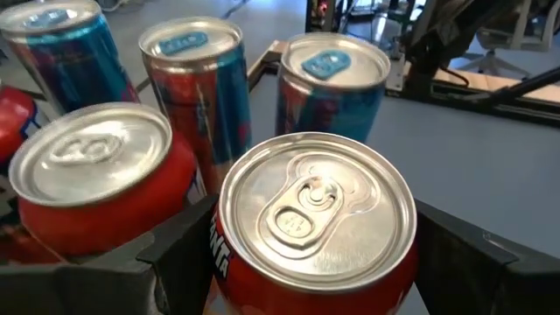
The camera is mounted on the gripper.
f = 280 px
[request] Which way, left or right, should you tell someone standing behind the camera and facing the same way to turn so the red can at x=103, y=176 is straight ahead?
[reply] Left.
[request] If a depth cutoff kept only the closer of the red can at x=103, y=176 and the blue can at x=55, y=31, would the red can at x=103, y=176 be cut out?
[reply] No.
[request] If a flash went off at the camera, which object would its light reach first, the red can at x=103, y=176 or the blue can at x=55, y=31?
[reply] The red can.
